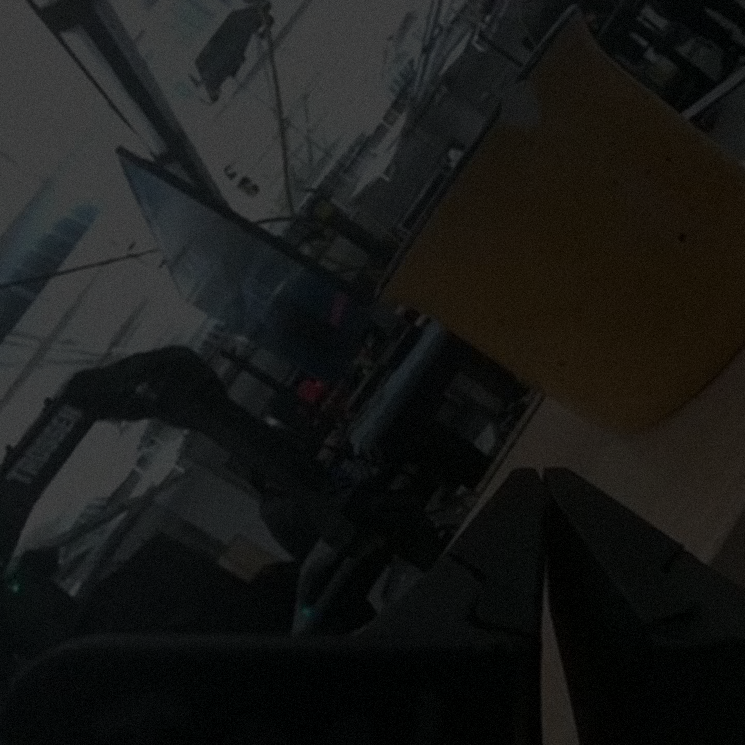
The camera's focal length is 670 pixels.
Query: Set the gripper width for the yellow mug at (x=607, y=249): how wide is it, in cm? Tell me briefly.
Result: 9.2 centimetres or so.
